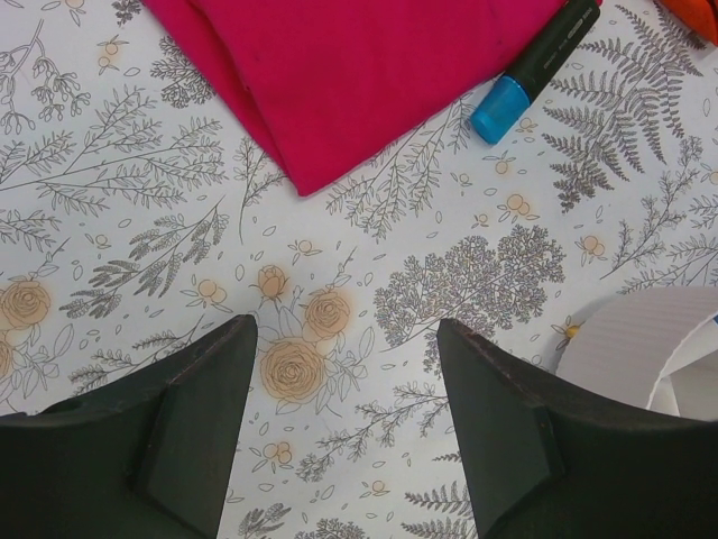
<question>Along the line the hand is pointing, how far ahead of the fingertips does the magenta cloth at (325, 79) lie? No need to be exact. Write numbers in words.</question>
<answer>sixteen centimetres</answer>
<question>Say whether the magenta cloth is left of the gripper.</question>
<answer>yes</answer>
<question>gap between jaw tips and the blue-capped black marker? No need to be exact. Write numbers in words.</question>
<answer>twenty-two centimetres</answer>
